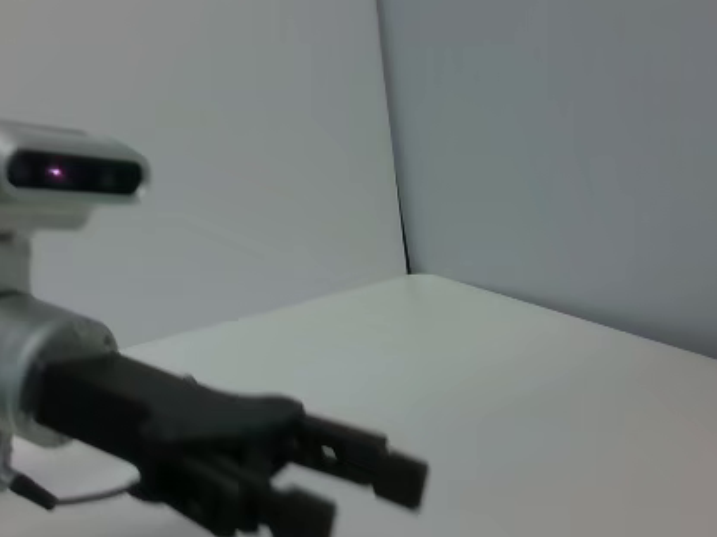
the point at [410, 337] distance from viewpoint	811mm.
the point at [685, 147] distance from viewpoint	680mm.
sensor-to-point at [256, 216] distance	914mm.
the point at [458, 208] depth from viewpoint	913mm.
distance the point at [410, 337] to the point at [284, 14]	302mm.
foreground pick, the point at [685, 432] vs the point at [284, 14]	The point at [685, 432].
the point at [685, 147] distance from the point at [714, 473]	230mm.
